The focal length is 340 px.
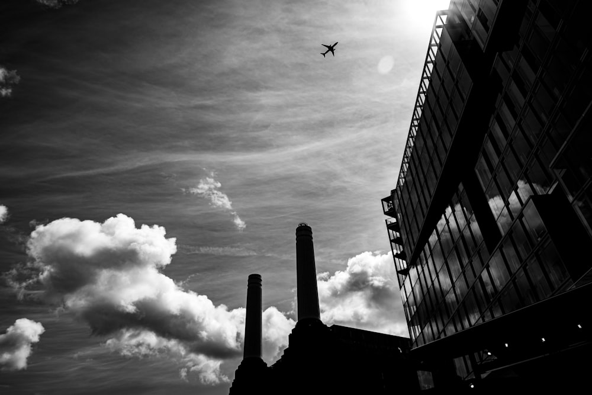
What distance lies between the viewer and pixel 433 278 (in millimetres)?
34844

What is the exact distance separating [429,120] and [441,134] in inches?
120

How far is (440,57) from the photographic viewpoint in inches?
1133

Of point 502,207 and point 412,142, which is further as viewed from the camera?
point 412,142

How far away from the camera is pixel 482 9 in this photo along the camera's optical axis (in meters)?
21.9

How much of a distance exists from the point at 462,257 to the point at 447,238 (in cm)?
318

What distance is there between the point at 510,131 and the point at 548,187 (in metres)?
4.80

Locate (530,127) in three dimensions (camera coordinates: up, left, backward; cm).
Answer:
(383, -1273, -1844)

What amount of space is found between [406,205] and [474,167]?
48.7 feet

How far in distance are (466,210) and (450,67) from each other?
11.4 meters

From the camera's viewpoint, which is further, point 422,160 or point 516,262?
point 422,160

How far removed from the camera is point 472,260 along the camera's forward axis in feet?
87.7

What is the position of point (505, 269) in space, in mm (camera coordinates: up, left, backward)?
(-4609, -13464, -21812)

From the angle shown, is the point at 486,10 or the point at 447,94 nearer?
the point at 486,10

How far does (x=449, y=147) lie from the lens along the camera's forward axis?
88.8ft

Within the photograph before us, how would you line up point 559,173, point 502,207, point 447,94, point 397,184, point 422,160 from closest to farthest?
point 559,173 → point 502,207 → point 447,94 → point 422,160 → point 397,184

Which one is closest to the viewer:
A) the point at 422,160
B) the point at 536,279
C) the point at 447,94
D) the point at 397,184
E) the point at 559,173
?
the point at 559,173

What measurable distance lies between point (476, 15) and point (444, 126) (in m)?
8.28

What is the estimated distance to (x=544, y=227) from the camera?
1709cm

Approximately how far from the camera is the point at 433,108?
3047 centimetres

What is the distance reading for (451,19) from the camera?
2683 centimetres

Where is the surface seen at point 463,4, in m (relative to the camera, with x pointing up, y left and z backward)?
(14.12, -12.24, -24.81)

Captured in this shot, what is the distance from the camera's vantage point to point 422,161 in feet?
112
